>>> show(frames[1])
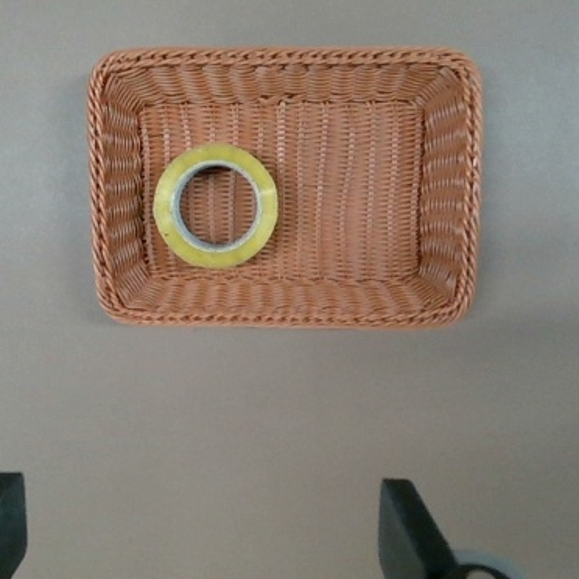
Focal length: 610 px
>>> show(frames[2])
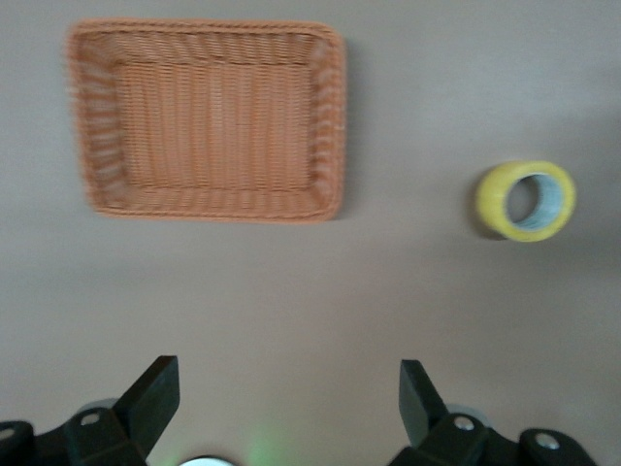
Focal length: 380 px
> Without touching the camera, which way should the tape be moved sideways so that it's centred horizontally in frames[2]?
left
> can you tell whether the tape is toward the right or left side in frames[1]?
left
